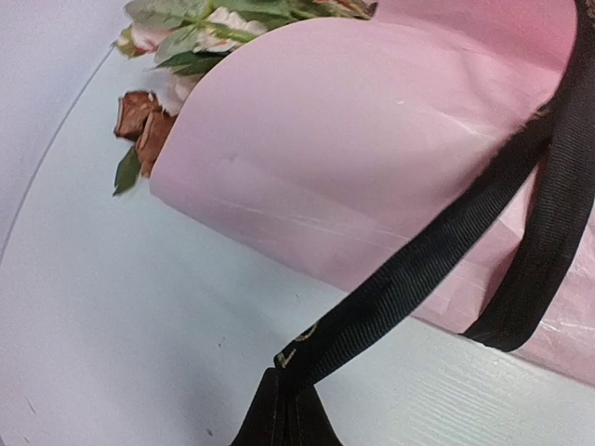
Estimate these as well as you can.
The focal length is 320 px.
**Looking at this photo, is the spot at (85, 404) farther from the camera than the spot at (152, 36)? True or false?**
true

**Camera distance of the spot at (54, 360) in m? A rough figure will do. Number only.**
0.23

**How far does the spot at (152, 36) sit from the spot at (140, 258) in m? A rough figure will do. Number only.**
0.16

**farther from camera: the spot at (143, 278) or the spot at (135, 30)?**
spot at (143, 278)

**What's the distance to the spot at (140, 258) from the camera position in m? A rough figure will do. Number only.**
0.22

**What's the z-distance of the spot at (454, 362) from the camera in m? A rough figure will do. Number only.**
0.14

